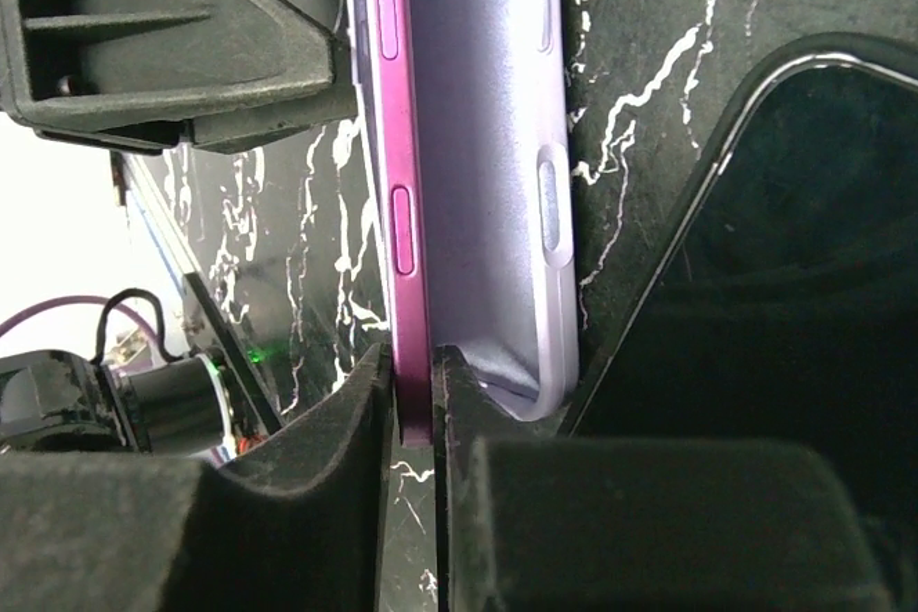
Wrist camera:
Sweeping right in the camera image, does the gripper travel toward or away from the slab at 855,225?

toward

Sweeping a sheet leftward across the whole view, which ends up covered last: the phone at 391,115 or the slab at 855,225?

the phone

